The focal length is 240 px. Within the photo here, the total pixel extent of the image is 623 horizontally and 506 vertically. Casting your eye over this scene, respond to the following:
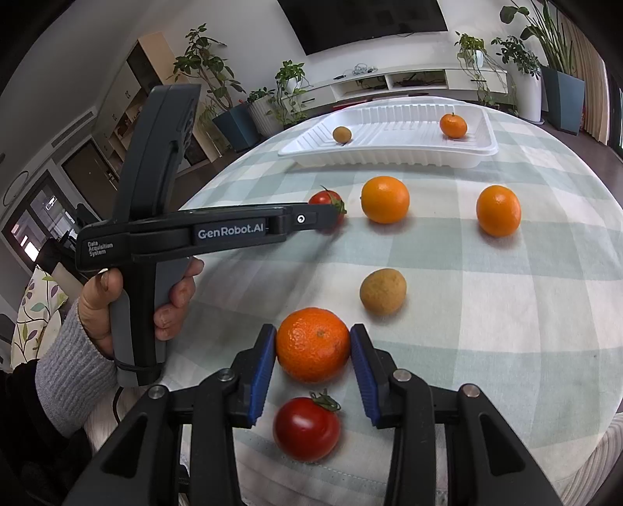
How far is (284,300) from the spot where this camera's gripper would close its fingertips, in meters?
0.051

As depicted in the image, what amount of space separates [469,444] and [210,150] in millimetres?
3364

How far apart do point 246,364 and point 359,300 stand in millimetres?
84

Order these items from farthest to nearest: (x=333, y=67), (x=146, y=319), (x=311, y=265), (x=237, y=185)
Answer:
(x=333, y=67) → (x=237, y=185) → (x=311, y=265) → (x=146, y=319)

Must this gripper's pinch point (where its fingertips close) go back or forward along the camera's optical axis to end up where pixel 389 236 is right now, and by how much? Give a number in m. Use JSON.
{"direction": "forward", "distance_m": 0.039}

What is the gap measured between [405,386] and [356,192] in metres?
0.191

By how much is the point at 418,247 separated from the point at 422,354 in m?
0.075

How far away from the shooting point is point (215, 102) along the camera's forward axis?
2098mm

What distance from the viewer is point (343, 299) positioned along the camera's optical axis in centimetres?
15.2

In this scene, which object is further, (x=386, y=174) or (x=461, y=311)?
(x=386, y=174)

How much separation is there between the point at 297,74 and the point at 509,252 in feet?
7.683

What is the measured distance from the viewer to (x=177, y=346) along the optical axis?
0.186 m

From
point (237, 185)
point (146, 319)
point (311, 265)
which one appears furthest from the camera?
point (237, 185)

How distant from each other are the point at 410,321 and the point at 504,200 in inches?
3.83

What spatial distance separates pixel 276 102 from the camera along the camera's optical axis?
6.128 feet

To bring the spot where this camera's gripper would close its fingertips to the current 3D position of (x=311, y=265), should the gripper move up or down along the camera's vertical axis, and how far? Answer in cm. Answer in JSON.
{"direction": "up", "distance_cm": 4.1}

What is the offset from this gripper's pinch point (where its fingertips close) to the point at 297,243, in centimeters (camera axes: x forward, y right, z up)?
(7.9, -1.4, 6.1)

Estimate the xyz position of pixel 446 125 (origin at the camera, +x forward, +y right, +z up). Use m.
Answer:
(0.213, 0.160, 0.173)

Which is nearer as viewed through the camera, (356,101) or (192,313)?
(192,313)

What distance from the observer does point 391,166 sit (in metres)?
0.226

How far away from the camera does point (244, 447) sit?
107 millimetres

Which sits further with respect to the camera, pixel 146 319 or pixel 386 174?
pixel 386 174

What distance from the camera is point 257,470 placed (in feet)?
0.312

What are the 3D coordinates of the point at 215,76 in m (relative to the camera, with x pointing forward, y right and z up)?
(1.801, -1.051, 2.114)

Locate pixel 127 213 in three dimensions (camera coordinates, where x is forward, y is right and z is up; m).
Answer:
(0.100, -0.102, 0.031)

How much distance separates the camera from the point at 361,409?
102 mm

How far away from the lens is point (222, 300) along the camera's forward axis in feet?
0.658
